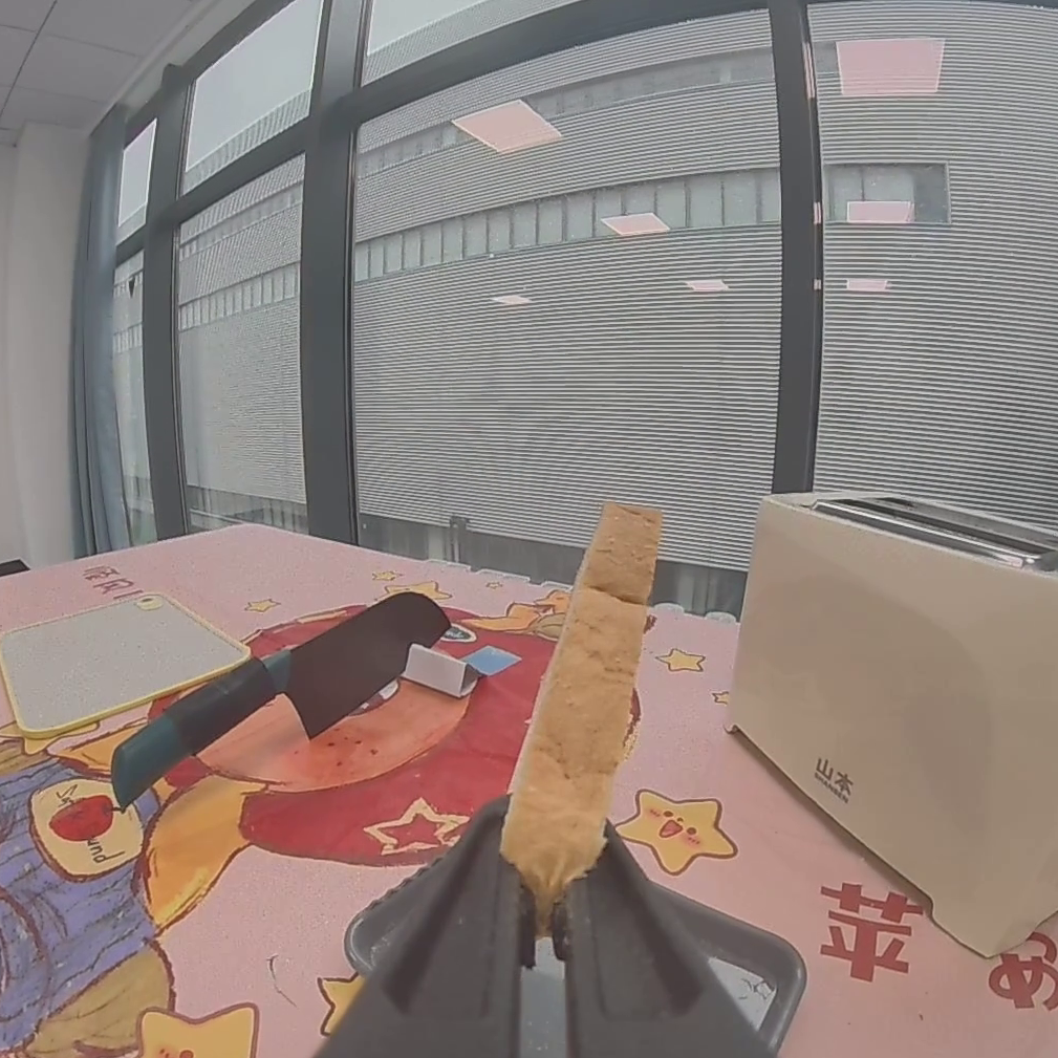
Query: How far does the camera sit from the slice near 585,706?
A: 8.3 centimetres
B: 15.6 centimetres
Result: A: 8.3 centimetres
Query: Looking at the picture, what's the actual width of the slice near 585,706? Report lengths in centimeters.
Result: 1.6 centimetres
